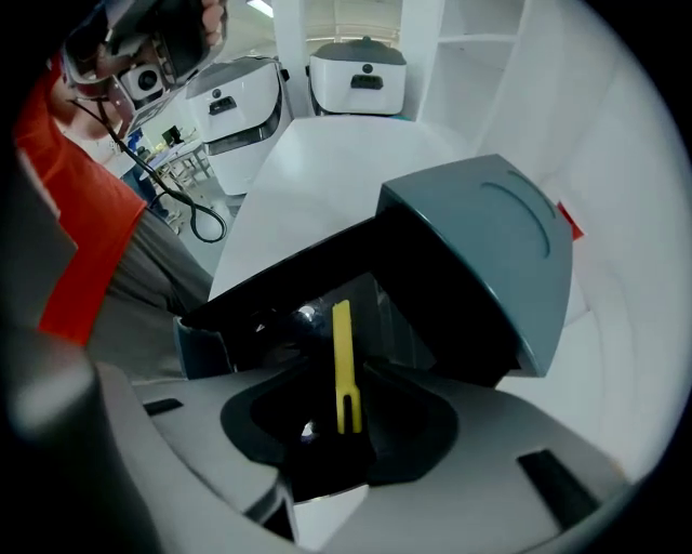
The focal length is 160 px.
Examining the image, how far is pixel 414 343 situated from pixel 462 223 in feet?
0.304

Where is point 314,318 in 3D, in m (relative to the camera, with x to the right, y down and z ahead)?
(-0.027, 0.034, 0.124)

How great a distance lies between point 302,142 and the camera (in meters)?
0.250

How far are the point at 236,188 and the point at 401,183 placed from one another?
140.1cm

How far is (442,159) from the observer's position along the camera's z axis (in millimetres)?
225

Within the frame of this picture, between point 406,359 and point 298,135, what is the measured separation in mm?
407

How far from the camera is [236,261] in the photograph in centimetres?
14.5

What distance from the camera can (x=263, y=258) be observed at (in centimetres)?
14.5

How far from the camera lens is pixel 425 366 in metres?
0.111

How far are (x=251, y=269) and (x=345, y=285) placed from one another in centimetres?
9.0

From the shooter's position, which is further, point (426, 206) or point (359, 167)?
point (359, 167)

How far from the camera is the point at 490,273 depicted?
0.198ft

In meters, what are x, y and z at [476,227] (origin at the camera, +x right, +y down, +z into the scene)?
(0.068, -0.025, 0.072)

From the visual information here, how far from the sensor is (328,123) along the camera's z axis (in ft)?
0.961

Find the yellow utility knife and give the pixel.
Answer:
(344, 363)

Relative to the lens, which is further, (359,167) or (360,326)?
(359,167)

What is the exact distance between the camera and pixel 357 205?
0.559 feet

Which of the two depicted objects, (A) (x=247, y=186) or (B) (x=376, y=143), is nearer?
(B) (x=376, y=143)
